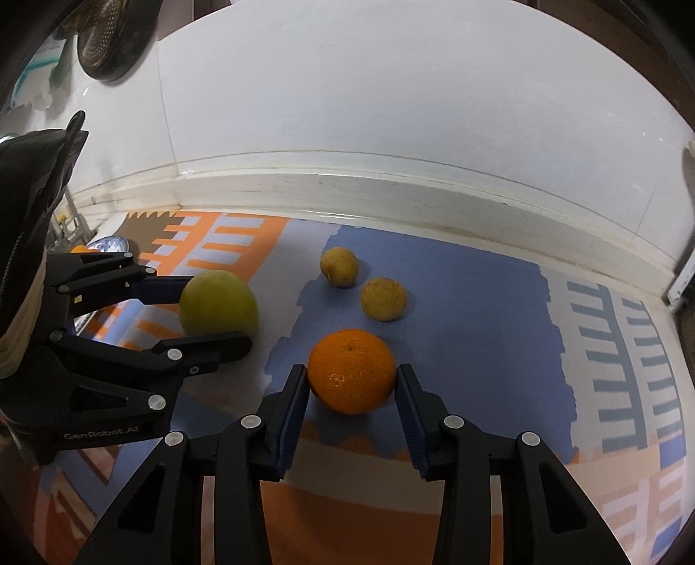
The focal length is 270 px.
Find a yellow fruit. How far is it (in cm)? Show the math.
Location: (339, 265)
Edge pixels: (339, 247), (339, 287)
Span in the image = 287 - 247 = 40 px
True span ≈ 2.7 cm
Distance = focal length × true span / span in the image = 270 × 2.7 / 40 = 18.2 cm
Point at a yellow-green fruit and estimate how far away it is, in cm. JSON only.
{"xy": [216, 303], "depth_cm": 12.7}
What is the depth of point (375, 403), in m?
0.101
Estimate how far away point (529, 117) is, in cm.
15.0
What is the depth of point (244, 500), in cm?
4.3
